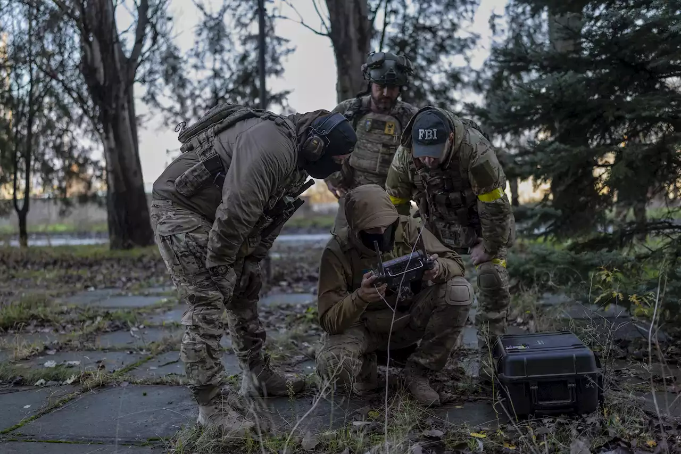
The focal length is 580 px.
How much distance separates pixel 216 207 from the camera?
10.2ft

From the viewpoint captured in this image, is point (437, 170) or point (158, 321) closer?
point (437, 170)

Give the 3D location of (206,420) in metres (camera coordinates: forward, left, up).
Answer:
(2.87, 0.66, -0.95)

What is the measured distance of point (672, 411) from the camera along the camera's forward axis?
2922mm

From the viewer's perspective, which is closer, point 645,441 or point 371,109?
point 645,441

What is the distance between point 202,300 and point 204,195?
0.55 m

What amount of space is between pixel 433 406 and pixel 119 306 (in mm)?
4356

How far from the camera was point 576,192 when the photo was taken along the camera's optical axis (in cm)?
545

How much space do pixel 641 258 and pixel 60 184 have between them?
1337cm

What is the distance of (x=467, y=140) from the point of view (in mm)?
3613

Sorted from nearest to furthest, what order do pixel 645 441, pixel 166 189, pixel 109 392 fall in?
1. pixel 645 441
2. pixel 166 189
3. pixel 109 392

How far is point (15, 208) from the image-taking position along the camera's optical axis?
12609 mm

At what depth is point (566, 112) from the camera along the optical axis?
5.15m

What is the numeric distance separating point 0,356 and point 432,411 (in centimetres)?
333

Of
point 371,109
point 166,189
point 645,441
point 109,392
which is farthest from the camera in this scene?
point 371,109

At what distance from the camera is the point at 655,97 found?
4.43m

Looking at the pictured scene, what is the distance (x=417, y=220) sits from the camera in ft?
14.2

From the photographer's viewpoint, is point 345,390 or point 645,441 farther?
point 345,390

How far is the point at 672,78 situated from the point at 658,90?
0.20m

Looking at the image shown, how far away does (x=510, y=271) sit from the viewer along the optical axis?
5449mm

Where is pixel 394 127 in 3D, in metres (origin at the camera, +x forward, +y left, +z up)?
(4.77, -0.44, 0.82)

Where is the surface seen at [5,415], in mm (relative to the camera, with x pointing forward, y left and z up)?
(3230, 1862, -1045)

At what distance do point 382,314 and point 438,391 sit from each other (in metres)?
0.55
